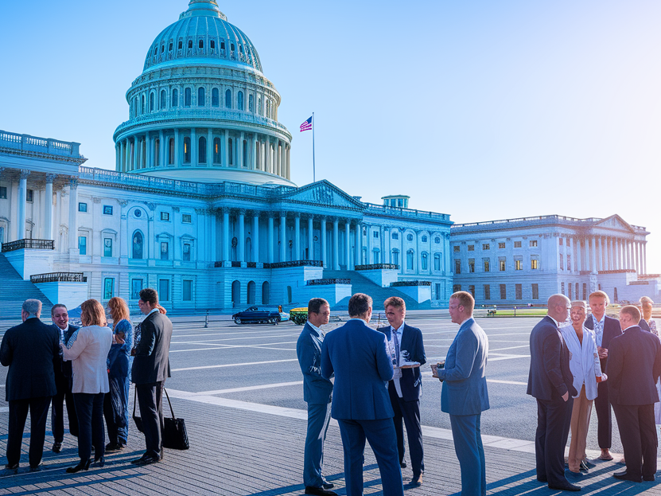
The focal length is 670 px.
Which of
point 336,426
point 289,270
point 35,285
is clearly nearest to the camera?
point 336,426

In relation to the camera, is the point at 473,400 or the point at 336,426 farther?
the point at 336,426

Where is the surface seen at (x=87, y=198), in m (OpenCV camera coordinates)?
(-26.07, -5.26, 70.04)

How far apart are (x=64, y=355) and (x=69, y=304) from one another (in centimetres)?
4265

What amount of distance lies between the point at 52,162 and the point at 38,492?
57654 millimetres

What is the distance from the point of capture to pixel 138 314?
60420 mm

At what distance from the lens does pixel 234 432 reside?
1077 cm

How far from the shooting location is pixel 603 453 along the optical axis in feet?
31.3

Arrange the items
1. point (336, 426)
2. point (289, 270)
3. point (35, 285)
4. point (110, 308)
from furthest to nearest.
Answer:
point (289, 270), point (35, 285), point (336, 426), point (110, 308)

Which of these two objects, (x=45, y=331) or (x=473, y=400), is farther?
(x=45, y=331)

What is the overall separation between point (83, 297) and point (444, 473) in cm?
4636

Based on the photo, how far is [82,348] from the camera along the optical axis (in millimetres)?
8454

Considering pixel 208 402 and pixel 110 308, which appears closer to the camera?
pixel 110 308

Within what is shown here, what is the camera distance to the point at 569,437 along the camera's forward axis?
9.00 metres

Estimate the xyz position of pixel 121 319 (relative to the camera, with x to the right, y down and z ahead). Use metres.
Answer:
(-2.97, 1.02, 9.34)

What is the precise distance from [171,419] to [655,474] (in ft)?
21.1

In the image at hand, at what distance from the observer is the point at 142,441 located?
1036cm

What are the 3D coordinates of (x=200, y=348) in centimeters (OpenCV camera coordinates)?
(-527, 407, 2687)

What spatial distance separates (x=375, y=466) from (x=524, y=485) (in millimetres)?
1942

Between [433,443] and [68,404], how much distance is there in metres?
5.45

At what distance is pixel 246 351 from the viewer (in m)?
25.3

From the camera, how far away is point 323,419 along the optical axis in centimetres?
755

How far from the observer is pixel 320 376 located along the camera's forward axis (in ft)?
24.6
